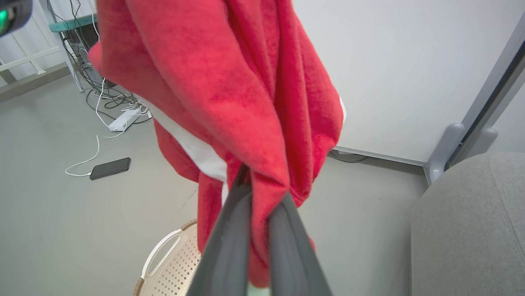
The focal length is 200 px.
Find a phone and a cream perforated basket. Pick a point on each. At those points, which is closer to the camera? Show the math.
Phone: at (110, 167), depth ≈ 86.5 cm
Cream perforated basket: at (164, 262), depth ≈ 42.7 cm
Compare the depths: 42.7 < 86.5
Answer: cream perforated basket
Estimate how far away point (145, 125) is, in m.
1.120
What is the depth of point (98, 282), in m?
0.516
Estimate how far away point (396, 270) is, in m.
0.486
